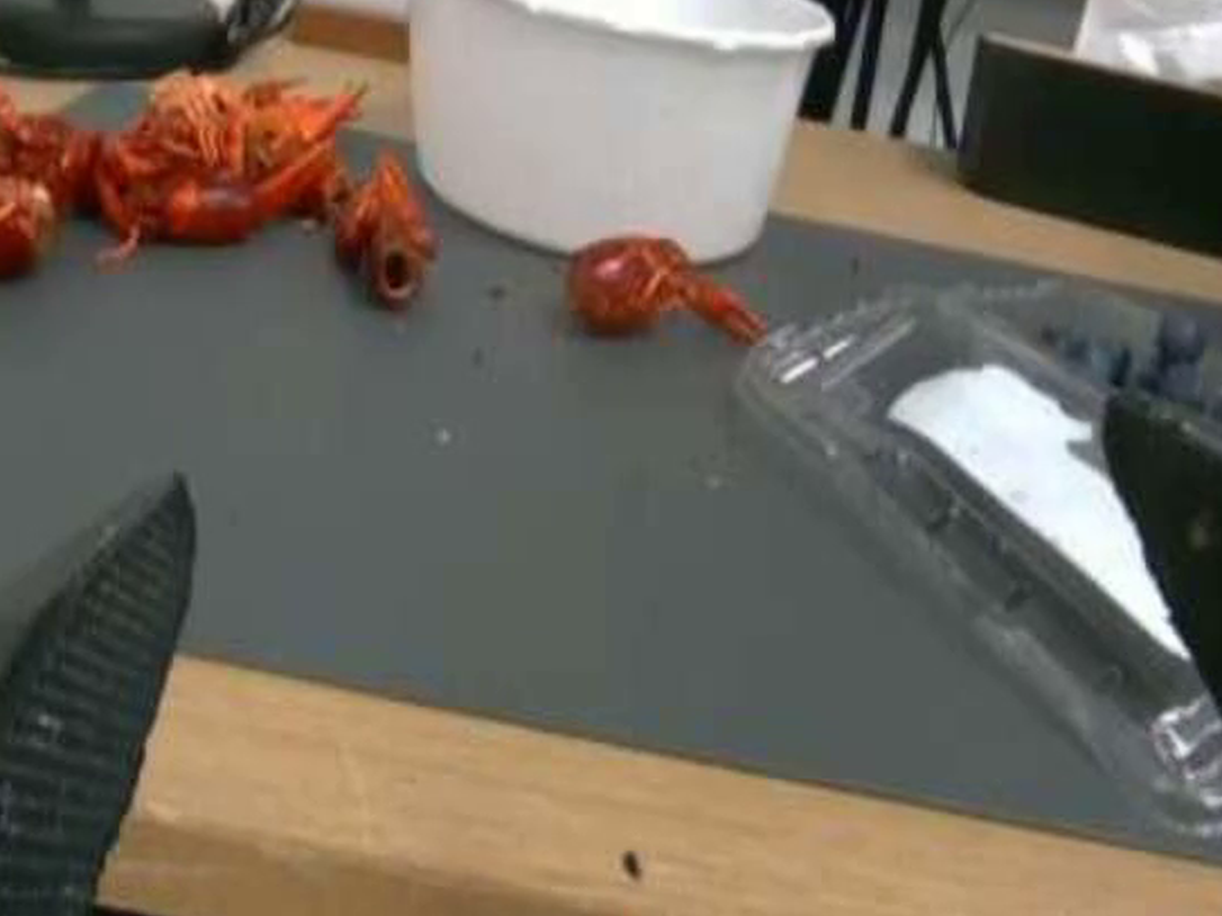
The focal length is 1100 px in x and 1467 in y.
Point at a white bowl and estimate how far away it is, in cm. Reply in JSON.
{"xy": [599, 86], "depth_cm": 47.9}
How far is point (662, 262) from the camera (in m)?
0.454
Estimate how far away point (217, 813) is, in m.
0.234
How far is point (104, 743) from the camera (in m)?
0.100
